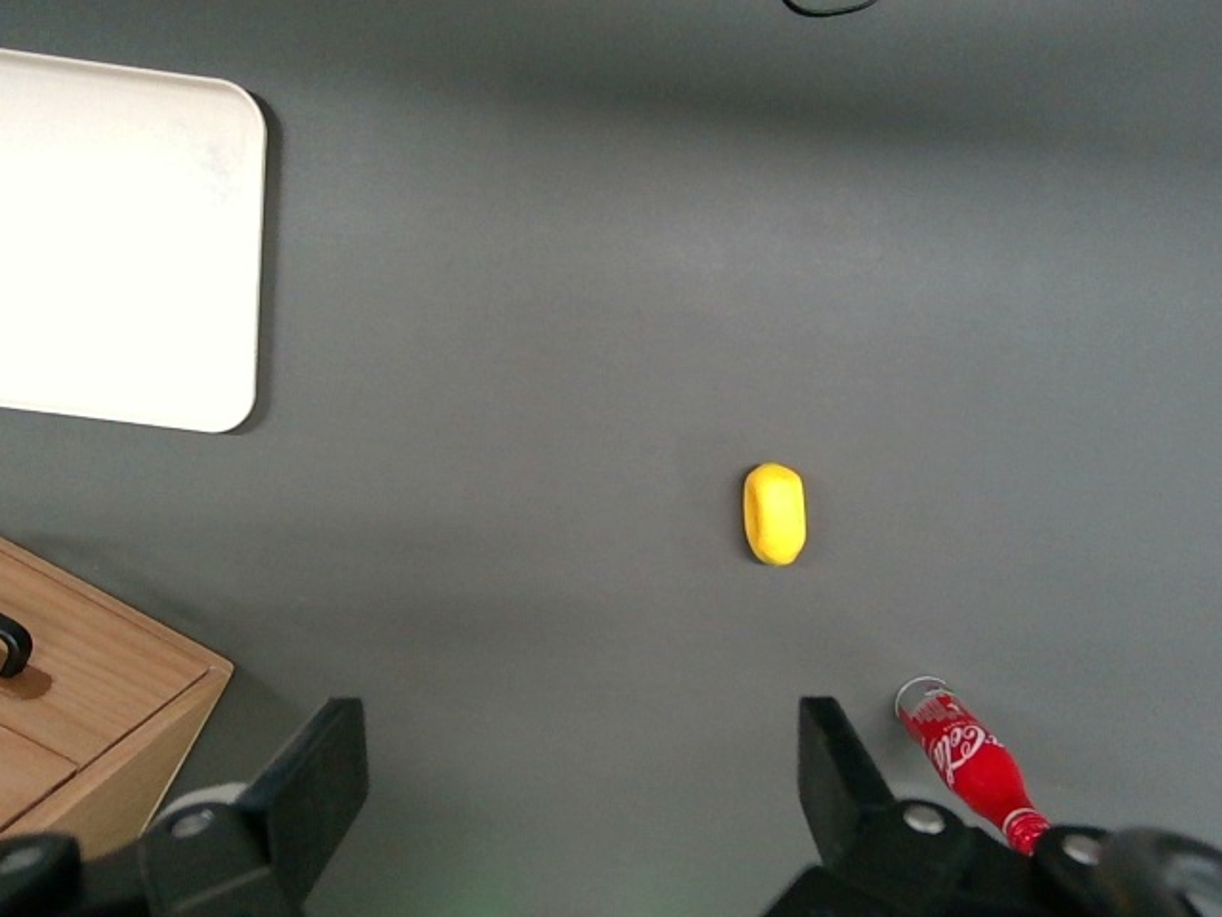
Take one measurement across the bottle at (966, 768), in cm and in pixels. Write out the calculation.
Actual size ≈ 5.1 cm
Edges: (947, 787), (998, 740)
Size in pixels = √((998 - 947)² + (787 - 740)²) = 69 px
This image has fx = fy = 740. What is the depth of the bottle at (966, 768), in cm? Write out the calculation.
Depth = focal length · actual size / size in pixels = 740 · 5.1 / 69 = 54.7 cm
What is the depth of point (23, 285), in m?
0.57
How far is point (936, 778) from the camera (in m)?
0.66
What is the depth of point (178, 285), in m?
0.57
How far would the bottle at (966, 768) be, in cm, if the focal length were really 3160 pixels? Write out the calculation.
Depth = focal length · actual size / size in pixels = 3160 · 5.1 / 69 = 233.6 cm
